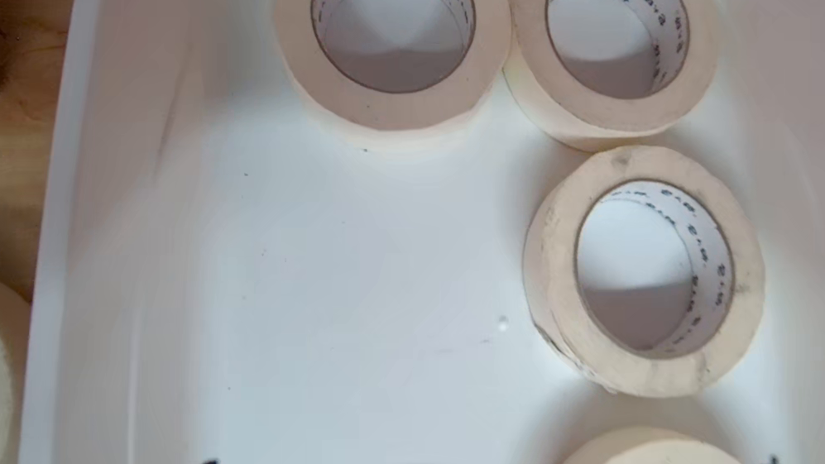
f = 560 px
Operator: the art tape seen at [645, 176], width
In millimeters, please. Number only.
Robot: 114
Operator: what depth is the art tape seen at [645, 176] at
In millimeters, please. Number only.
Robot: 277
